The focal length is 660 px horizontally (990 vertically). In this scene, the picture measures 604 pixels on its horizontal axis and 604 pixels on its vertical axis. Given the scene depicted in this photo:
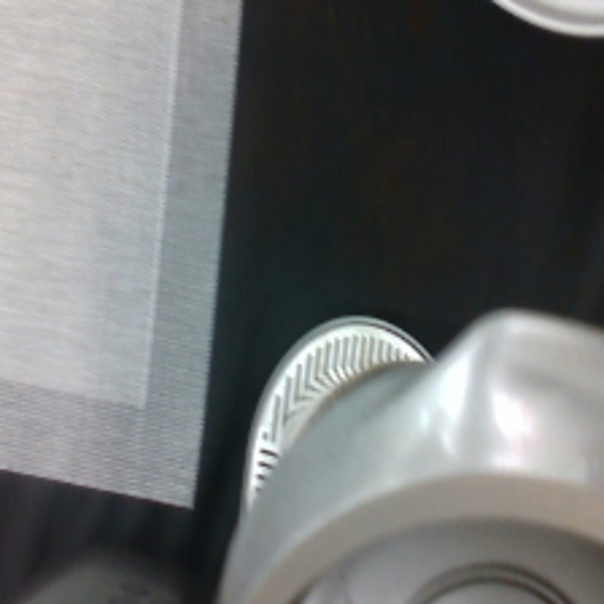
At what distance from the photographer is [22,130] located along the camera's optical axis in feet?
1.52

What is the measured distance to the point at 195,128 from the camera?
46.5 centimetres

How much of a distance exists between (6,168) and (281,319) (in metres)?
0.20

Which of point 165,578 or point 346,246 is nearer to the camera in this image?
point 165,578

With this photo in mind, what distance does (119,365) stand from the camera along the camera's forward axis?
0.46 meters

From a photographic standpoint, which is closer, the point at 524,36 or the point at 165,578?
the point at 165,578

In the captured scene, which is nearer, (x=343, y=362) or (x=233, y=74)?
(x=343, y=362)

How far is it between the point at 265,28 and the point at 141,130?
9.9 cm

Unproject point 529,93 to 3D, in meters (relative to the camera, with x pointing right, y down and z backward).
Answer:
(0.153, -0.098, -0.468)

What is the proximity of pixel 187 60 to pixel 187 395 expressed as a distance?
15.6cm

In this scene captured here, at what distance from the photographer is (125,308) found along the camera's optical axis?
1.515ft

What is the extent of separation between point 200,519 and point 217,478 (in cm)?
2.1

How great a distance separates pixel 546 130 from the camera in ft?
1.53

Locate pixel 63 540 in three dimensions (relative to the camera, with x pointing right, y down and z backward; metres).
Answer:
(-0.169, 0.108, -0.455)

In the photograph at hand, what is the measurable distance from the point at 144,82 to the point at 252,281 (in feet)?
0.39

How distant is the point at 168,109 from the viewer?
465 millimetres

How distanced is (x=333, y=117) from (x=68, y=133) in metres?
0.18

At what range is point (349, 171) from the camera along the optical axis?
466mm

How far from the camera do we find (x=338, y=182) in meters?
0.47

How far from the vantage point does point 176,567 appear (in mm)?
434

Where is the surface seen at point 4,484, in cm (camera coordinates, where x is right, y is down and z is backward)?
(-21.0, 8.2, -45.7)
